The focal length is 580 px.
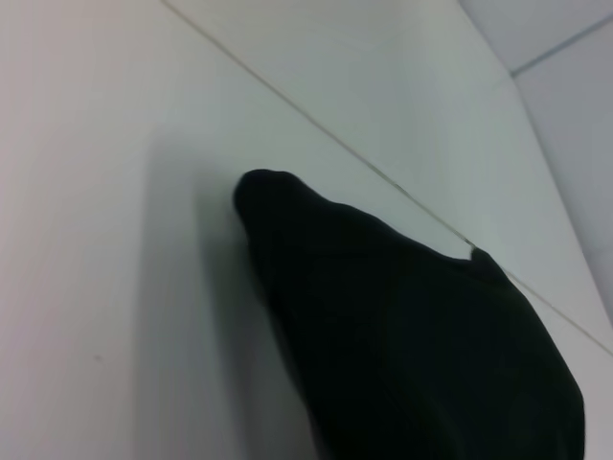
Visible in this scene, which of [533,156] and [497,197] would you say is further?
[533,156]

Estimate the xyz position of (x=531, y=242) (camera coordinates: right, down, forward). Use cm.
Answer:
(25.0, 1.1, 63.6)

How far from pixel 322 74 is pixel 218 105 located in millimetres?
134

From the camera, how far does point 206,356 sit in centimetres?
19.9

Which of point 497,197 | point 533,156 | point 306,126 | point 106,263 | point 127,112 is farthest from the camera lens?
point 533,156

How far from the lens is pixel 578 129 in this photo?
2.962 ft

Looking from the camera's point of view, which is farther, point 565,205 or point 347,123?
point 565,205

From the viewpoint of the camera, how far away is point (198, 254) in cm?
21.8

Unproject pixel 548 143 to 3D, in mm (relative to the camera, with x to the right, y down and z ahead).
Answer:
(392, -142, 929)

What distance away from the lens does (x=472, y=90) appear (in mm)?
728

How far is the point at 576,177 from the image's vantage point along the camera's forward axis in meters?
0.886

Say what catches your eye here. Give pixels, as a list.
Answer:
- shirt [413,355]

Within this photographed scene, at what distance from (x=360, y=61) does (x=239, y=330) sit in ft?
0.984

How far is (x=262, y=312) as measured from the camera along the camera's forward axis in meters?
0.233

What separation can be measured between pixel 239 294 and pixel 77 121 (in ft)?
0.280

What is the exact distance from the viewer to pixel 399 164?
0.429m

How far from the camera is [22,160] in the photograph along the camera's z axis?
176 millimetres

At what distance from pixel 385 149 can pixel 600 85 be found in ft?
2.103
